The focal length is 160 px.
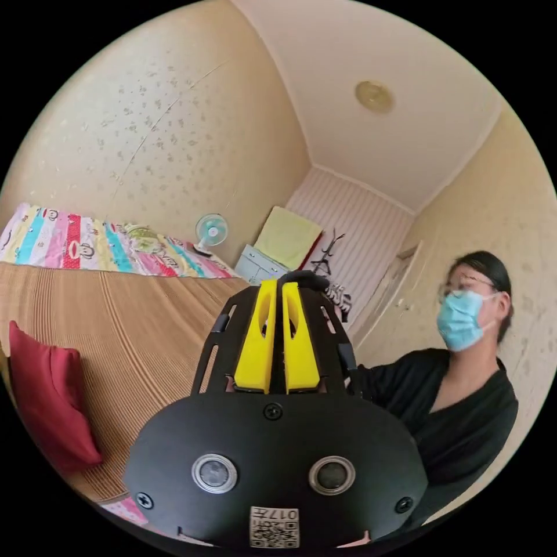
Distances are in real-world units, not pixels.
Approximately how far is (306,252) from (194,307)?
101.02 inches

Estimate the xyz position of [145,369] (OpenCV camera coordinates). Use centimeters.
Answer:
(-45.4, 28.5, 39.2)

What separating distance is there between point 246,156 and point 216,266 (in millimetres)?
1766

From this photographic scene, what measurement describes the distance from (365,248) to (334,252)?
2.193 feet

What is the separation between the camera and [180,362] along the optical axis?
0.52m

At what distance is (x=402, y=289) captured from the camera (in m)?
1.83

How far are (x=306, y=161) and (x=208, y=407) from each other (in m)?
4.45

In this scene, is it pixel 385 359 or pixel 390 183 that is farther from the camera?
pixel 390 183

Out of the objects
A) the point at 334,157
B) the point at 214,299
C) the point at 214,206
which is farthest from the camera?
the point at 334,157

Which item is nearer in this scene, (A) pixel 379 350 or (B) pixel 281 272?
(A) pixel 379 350

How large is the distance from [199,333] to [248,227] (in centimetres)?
270.2

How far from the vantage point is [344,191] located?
3220 mm

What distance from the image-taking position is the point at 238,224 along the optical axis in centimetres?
280.4

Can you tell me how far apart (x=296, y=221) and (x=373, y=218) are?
5.596 ft

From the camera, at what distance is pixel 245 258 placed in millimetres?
3252

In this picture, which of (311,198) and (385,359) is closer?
(385,359)

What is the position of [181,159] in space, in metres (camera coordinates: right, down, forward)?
(-1.112, -1.407, 1.314)

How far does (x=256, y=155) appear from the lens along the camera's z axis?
7.038ft

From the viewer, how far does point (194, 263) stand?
156.7cm

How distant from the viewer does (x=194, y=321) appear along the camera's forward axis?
800mm

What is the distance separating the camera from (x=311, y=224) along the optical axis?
3106 mm

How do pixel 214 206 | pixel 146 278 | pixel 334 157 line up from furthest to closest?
pixel 334 157, pixel 214 206, pixel 146 278

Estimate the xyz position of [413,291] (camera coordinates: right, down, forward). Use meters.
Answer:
(1.460, 0.072, 1.437)
